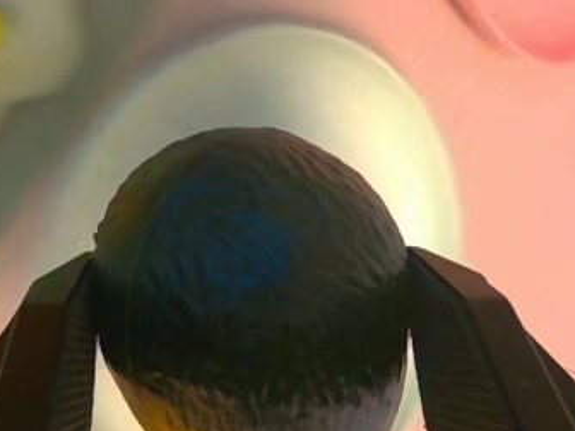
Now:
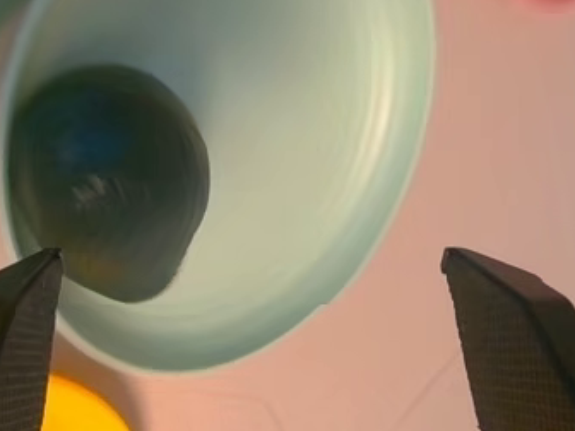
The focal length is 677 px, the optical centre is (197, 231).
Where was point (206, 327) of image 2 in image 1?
out of view
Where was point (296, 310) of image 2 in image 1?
hidden
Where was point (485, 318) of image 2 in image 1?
on the gripper
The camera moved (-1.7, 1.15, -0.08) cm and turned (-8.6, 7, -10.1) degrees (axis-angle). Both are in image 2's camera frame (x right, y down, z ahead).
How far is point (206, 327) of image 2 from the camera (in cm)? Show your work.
Same point in image 1: out of view, so can't triangulate
Estimated depth ≈ 28.5 cm
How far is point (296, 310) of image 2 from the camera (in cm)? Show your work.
Same point in image 1: hidden, so can't triangulate
Estimated depth ≈ 30.7 cm
